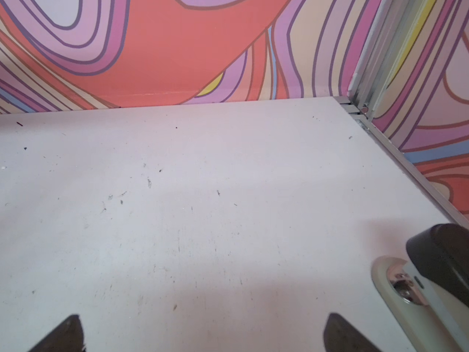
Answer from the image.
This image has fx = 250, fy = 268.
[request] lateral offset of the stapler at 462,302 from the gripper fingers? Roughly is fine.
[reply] 14 cm right
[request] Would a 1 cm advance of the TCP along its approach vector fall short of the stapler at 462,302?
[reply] yes
